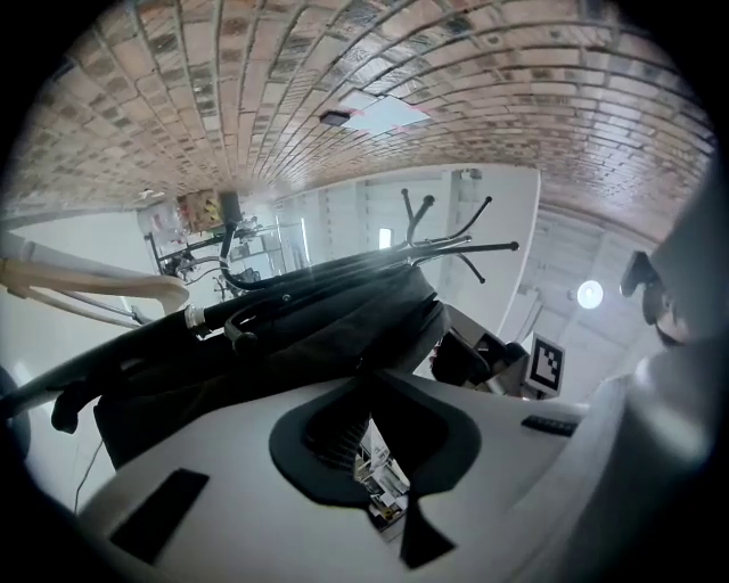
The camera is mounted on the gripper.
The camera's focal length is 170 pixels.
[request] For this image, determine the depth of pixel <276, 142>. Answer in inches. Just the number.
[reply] 25.1
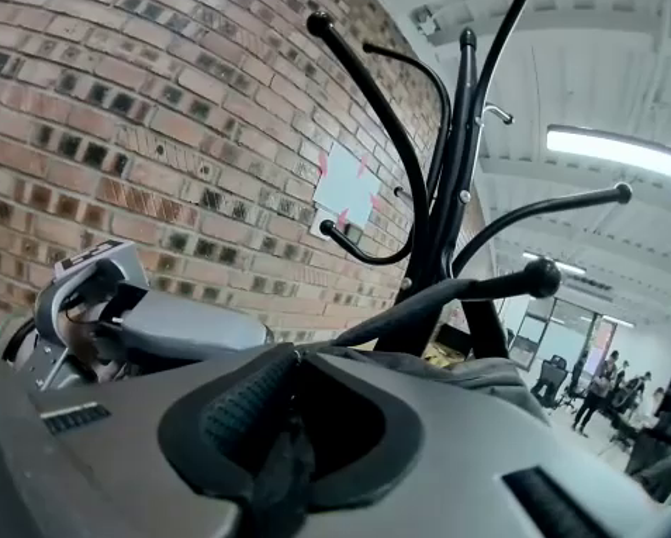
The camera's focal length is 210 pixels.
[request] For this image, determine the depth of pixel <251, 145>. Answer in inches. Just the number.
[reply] 18.0
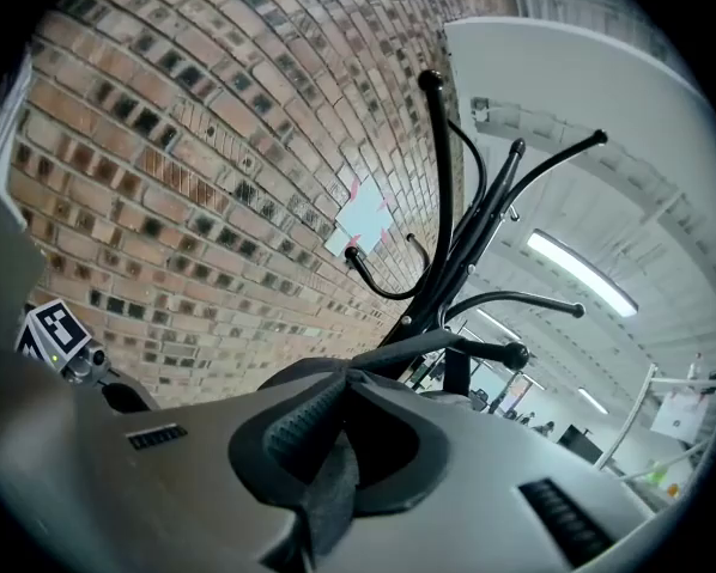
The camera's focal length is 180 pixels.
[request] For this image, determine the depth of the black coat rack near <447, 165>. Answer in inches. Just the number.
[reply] 5.4
